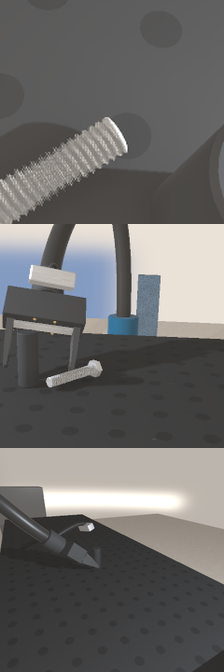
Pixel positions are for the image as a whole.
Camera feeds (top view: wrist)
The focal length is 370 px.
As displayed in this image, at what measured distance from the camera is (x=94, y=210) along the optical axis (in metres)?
0.143

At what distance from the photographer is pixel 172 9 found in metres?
0.175

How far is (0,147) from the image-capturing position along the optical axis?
150mm

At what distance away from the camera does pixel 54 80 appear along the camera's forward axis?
0.160 meters

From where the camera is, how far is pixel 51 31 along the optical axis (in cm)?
16.8

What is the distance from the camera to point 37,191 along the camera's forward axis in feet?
0.418

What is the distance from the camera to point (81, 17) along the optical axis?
0.563 feet
